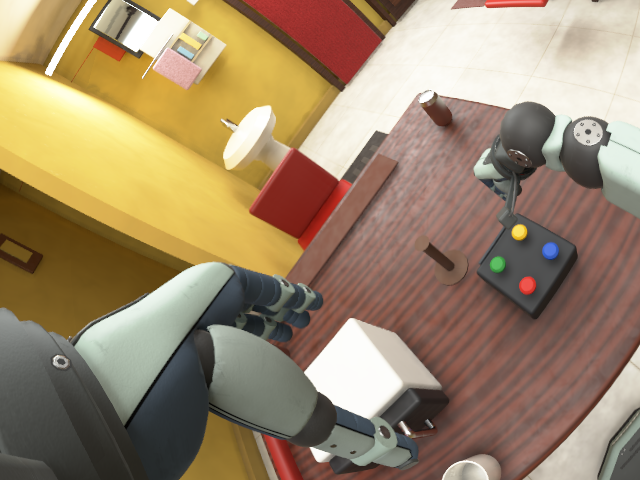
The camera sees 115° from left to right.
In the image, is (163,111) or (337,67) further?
(337,67)

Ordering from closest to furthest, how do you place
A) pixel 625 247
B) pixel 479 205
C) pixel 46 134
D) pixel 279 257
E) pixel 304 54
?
pixel 625 247, pixel 479 205, pixel 46 134, pixel 279 257, pixel 304 54

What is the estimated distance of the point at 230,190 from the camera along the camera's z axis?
2563mm

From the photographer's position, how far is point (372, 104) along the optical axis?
2.78m

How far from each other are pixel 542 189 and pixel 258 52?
320.2 cm

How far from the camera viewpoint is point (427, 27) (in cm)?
266.1

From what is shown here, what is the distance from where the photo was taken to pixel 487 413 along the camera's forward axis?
1.654 ft

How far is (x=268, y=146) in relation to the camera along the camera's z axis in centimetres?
234.0

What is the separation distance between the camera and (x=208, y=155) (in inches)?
127.44

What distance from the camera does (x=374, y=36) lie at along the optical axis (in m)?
3.12

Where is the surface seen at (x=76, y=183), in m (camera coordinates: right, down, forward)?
(-0.910, -0.211, 0.933)

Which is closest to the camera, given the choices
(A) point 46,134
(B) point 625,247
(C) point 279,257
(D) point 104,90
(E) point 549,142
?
(E) point 549,142

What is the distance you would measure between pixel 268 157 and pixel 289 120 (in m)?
1.25

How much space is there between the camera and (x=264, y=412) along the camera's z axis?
73mm

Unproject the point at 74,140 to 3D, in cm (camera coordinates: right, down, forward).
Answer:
(-123.6, -50.1, 121.3)

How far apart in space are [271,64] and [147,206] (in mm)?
2534

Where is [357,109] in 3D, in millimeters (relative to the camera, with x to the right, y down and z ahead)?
(370, -1287, 2944)

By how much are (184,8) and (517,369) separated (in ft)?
11.92

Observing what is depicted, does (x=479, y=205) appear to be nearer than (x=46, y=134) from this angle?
Yes

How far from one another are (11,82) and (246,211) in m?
1.97

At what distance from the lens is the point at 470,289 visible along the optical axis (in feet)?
2.15

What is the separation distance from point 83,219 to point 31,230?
0.72 metres
